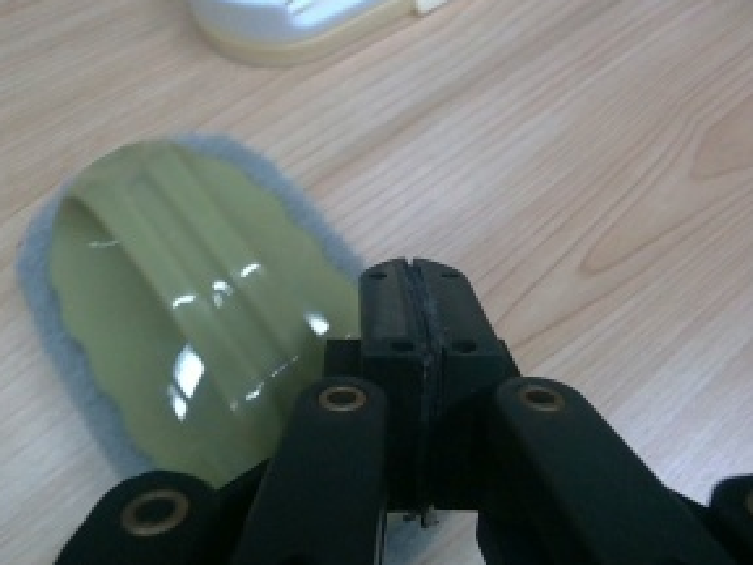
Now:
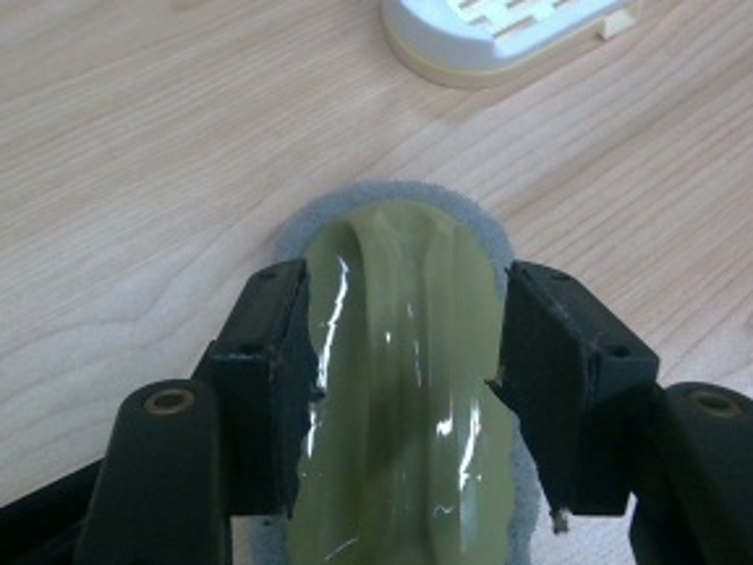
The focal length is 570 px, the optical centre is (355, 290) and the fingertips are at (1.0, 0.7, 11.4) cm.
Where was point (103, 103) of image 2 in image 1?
out of view
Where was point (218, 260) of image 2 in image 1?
out of view
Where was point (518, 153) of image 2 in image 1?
[332, 120]
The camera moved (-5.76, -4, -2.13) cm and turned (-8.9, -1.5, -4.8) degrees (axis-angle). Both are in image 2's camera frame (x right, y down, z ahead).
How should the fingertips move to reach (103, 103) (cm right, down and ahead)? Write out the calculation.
Same point in image 1: out of view, so can't triangulate
Depth ≈ 21.5 cm
Right of the camera = (x − centre x) × depth ÷ focal length = (103 − 355) × 21.5 ÷ 570 = -9.5 cm
Down from the camera = (y − centre y) × depth ÷ focal length = (103 − 290) × 21.5 ÷ 570 = -7.1 cm
From the fingertips = (right, down, depth) − fingertips = (-9.5, -7.1, 21.5) − (1.0, 0.7, 11.4) = (-10.5, -7.8, 10.1) cm
Would the fingertips close on that exact spot? no
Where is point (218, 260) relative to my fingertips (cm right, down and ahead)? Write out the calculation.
Same point in image 1: out of view, so can't triangulate
Depth ≈ 19.7 cm
Right of the camera = (x − centre x) × depth ÷ focal length = (218 − 355) × 19.7 ÷ 570 = -4.7 cm
Down from the camera = (y − centre y) × depth ÷ focal length = (260 − 290) × 19.7 ÷ 570 = -1.0 cm
From the fingertips = (right, down, depth) − fingertips = (-4.7, -1.0, 19.7) − (1.0, 0.7, 11.4) = (-5.7, -1.7, 8.3) cm
Would the fingertips close on that exact spot? no
